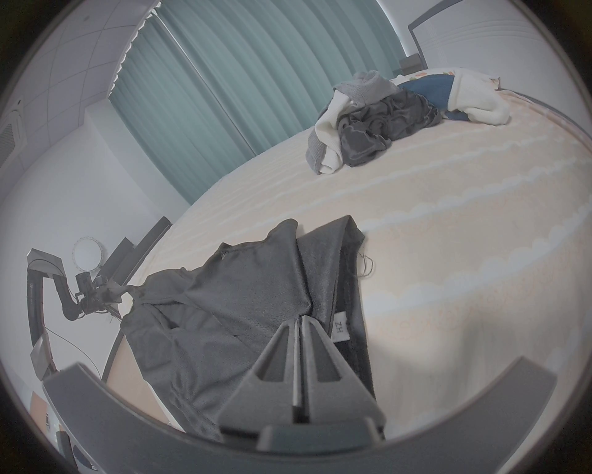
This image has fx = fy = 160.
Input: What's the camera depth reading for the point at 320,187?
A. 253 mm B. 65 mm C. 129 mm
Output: A
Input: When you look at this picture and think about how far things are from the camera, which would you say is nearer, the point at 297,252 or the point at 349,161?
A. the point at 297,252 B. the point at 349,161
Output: A
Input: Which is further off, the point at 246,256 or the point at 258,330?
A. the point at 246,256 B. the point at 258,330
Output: A
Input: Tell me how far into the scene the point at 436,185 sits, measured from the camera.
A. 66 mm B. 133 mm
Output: B
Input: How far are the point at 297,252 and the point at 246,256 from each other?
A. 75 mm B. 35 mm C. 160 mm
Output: A
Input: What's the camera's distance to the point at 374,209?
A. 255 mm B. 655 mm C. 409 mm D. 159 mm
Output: D
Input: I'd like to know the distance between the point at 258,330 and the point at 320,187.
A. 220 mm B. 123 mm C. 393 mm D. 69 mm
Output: A
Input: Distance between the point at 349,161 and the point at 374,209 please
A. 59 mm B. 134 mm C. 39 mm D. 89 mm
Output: B
